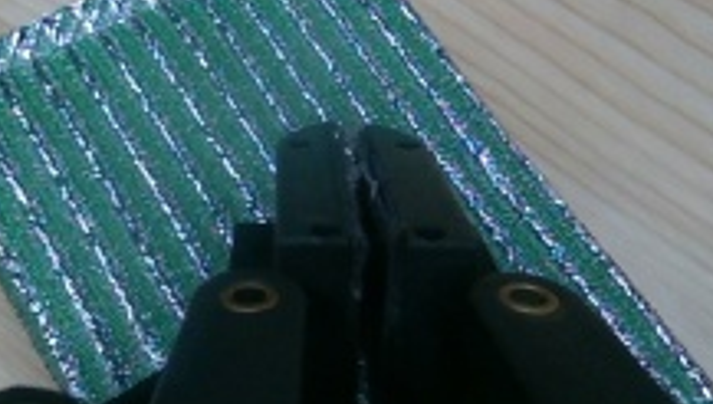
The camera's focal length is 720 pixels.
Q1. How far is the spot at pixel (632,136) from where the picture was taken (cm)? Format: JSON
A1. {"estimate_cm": 14.7}

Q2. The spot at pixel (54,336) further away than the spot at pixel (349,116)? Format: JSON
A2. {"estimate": false}

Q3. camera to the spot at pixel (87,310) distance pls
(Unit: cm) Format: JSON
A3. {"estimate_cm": 9.5}

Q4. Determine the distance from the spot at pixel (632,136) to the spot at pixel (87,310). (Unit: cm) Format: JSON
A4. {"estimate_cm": 10.8}

